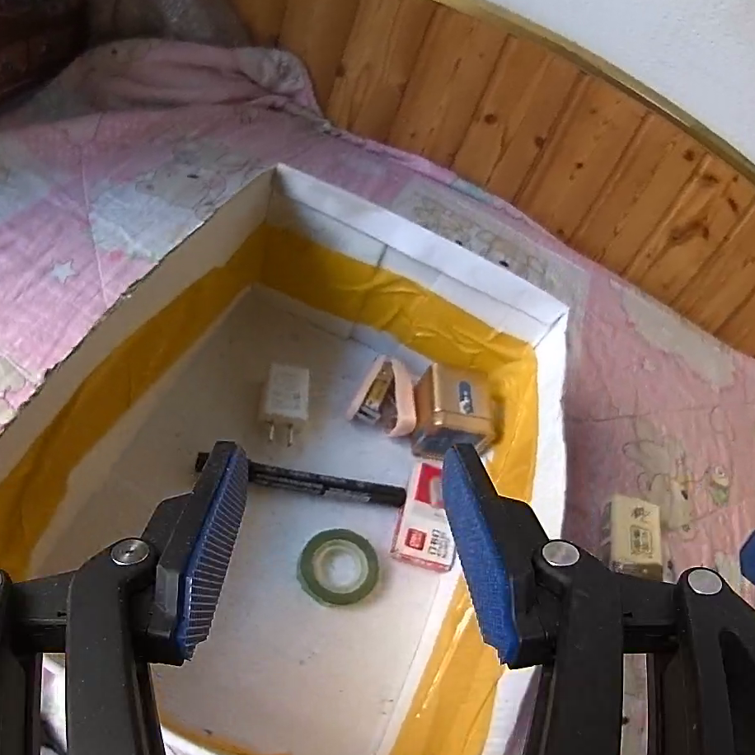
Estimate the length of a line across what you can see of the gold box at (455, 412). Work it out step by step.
Real size ≈ 5.2 cm
Edge pixels: (416, 410), (492, 415)
Apparent size = √((492 - 416)² + (415 - 410)²) = 76 px
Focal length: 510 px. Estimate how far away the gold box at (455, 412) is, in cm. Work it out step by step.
Distance from the camera = focal length · real size / apparent size = 510 · 5.2 / 76 = 34.9 cm
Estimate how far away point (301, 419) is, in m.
0.323
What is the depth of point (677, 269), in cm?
57.2
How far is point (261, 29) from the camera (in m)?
0.587
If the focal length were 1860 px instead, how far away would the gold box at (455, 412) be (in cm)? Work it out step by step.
Distance from the camera = focal length · real size / apparent size = 1860 · 5.2 / 76 = 127.3 cm
